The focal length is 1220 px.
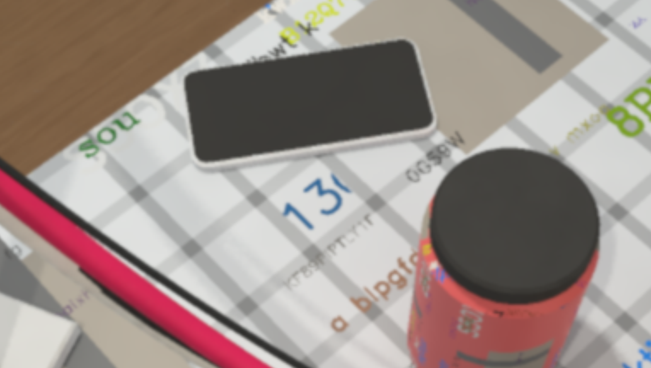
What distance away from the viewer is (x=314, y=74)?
0.76 meters

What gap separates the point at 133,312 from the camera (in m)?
0.46

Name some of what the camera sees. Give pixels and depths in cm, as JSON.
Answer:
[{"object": "phone", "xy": [305, 104], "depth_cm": 74.4}, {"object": "jar", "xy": [500, 275], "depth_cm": 53.4}]

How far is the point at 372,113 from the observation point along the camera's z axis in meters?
0.74

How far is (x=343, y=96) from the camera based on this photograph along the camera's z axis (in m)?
0.75

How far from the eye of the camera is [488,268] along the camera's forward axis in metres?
0.54

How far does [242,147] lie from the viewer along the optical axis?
72.8 cm

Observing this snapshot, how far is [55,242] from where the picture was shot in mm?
429
